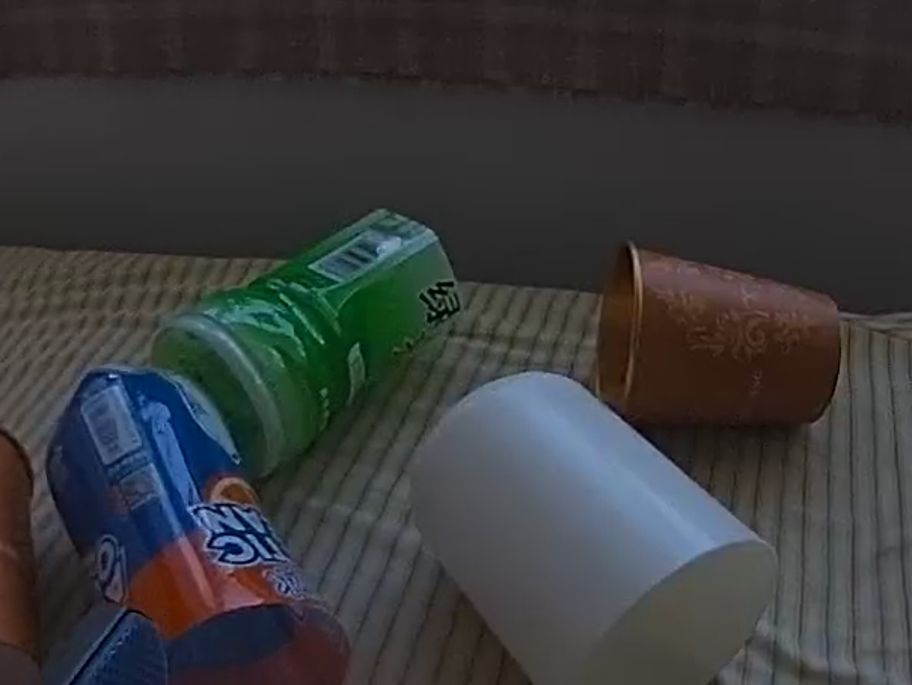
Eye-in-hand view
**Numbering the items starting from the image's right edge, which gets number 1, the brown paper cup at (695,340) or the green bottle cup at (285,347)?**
The brown paper cup

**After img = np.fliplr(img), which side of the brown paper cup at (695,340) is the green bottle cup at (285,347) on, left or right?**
Right

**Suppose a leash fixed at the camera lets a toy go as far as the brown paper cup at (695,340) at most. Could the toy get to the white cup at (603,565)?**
Yes

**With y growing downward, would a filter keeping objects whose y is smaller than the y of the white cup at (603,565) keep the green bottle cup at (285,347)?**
Yes

